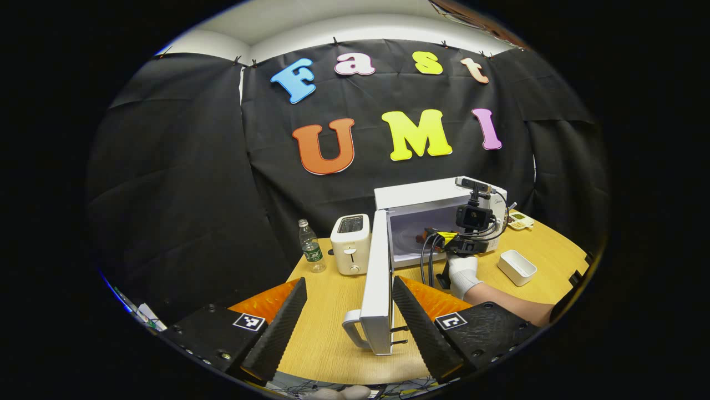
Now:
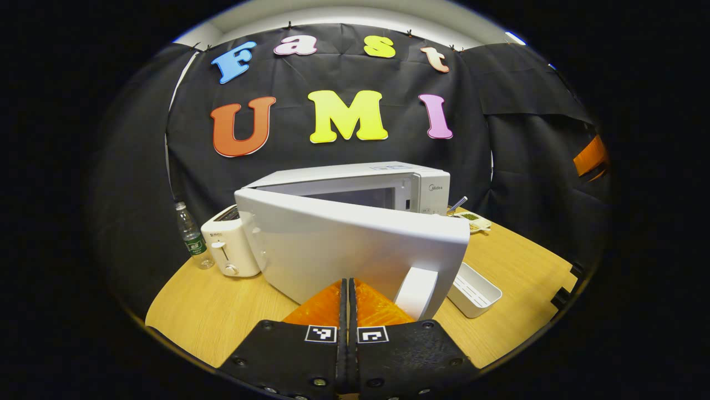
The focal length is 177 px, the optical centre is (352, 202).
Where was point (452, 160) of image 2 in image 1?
[503, 166]
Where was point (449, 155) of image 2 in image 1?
[500, 162]
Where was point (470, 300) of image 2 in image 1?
[519, 273]
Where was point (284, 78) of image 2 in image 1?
[355, 99]
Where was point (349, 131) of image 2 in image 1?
[421, 149]
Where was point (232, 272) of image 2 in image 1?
[355, 271]
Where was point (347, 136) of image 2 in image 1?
[420, 153]
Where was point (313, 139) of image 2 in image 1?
[393, 157]
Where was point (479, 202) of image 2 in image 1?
[525, 202]
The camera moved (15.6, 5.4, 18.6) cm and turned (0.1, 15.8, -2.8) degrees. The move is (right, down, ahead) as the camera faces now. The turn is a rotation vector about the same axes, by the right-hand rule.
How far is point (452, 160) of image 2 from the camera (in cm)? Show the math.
Match in image 1: (503, 166)
Lens distortion: too large to triangulate
Depth ≈ 85.9 cm
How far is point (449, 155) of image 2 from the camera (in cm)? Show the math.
Match in image 1: (500, 162)
Lens distortion: too large to triangulate
Depth ≈ 85.0 cm
